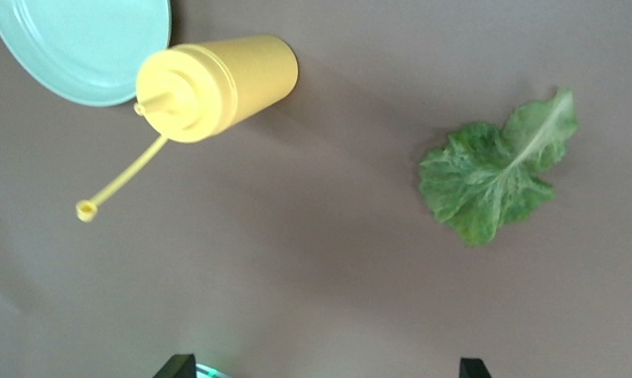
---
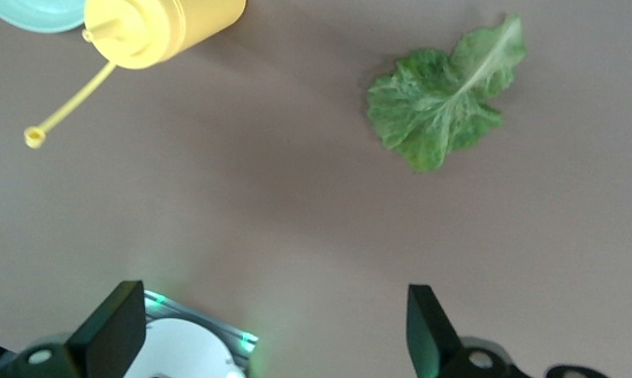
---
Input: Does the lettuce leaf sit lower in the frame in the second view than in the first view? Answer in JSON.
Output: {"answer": "no"}
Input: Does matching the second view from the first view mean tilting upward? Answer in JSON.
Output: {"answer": "no"}
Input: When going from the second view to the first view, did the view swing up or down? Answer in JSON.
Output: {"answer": "up"}
